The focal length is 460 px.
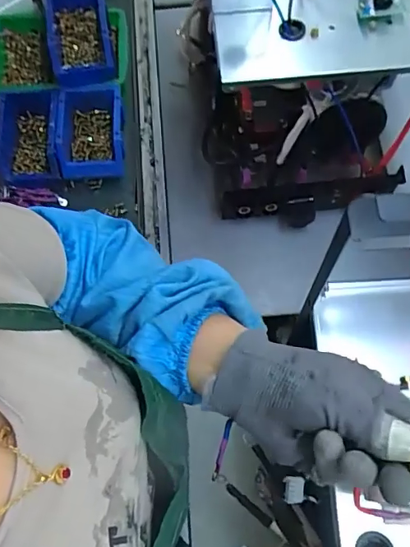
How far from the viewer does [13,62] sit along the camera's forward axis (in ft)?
2.973

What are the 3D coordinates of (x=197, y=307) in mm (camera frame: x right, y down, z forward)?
(-5, 24, 321)

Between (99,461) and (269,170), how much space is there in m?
0.665

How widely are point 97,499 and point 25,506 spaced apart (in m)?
0.049

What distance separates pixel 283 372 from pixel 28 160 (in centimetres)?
72.2

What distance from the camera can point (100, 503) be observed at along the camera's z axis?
0.846 ft

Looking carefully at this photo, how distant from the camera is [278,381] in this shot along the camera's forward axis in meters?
0.278

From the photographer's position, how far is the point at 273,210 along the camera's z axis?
78.8 centimetres

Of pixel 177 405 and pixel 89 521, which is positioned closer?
pixel 89 521

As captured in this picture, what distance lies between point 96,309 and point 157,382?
2.87 inches

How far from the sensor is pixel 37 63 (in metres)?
0.917

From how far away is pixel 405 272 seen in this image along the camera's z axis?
398mm

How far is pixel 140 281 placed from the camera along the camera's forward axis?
343 millimetres

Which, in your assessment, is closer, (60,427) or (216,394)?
(60,427)

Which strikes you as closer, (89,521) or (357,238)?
(89,521)

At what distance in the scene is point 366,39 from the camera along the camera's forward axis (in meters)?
0.556

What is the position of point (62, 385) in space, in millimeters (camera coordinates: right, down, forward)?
(-84, 66, 265)

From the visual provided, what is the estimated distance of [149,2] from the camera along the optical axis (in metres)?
1.058

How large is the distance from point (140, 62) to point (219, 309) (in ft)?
2.607

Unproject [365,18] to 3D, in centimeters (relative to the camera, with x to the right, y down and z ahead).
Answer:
(18.3, -28.9, 56.1)

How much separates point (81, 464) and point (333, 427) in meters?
0.147

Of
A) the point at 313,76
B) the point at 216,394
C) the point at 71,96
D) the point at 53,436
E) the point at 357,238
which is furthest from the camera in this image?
the point at 71,96

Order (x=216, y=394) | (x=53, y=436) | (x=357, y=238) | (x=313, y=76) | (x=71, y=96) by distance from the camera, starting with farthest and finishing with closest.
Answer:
(x=71, y=96) > (x=313, y=76) > (x=357, y=238) > (x=216, y=394) > (x=53, y=436)
